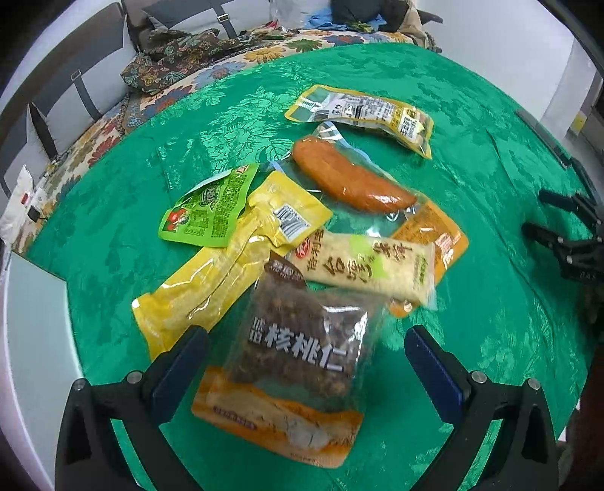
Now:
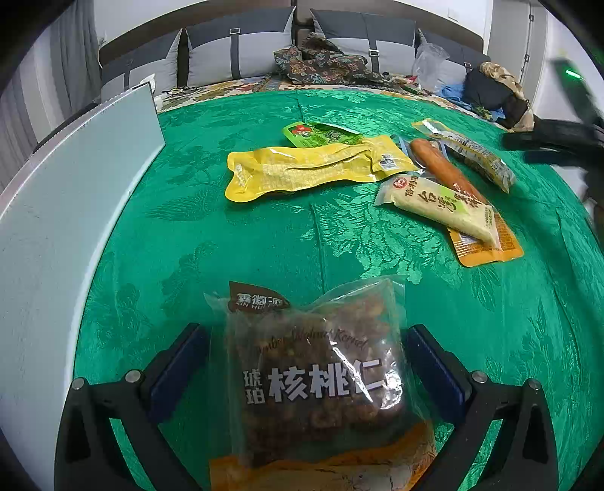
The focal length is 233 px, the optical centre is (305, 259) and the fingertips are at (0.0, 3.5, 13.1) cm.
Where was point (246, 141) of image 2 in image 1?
[127, 248]
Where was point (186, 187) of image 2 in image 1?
[115, 347]
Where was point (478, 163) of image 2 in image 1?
[384, 129]
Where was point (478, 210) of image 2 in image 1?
[405, 263]
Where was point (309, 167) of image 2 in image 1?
[208, 294]
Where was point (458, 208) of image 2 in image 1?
[376, 271]
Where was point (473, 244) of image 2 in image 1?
[401, 301]
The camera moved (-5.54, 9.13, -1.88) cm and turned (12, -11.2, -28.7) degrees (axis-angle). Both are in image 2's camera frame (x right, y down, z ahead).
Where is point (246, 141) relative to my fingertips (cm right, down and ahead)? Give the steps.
Same point in image 1: (127, 248)
Lens distortion: significant, but it mostly cancels in the depth
Corrected for the turn = (127, 248) rotated by (-12, 11.2, 28.7) degrees = (204, 230)
Parallax in y = 230 − 141 = 89 px
Pixels from centre = 230 − 259 = -29 px
Depth = (focal length × move down − pixels from centre × move ahead) / parallax = (233 × 9.13 − (-29) × (-1.88)) / 89 = (2127.29 − 54.52) / 89 = 2072.77 / 89 = 23.3 cm
Right of the camera ≈ -6.7 cm
Down from the camera ≈ -13.3 cm
Offset = (right, down, depth) − fingertips = (-6.7, -13.3, 23.3) − (0.0, 3.5, 13.1) = (-6.7, -16.8, 10.2) cm
Between the fingers? no
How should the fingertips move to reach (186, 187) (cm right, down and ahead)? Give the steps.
Same point in image 1: (115, 347)
Lens distortion: significant, but it mostly cancels in the depth
Corrected for the turn = (115, 347) rotated by (-12, 11.2, 28.7) degrees = (145, 301)
Parallax in y = 301 − 187 = 114 px
Pixels from centre = 301 − 259 = 42 px
Depth = (focal length × move down − pixels from centre × move ahead) / parallax = (233 × 9.13 − 42 × (-1.88)) / 114 = (2127.29 − (-78.96)) / 114 = 2206.25 / 114 = 19.4 cm
Right of the camera ≈ -11.4 cm
Down from the camera ≈ -6.9 cm
Offset = (right, down, depth) − fingertips = (-11.4, -6.9, 19.4) − (0.0, 3.5, 13.1) = (-11.4, -10.4, 6.3) cm
Between the fingers? no
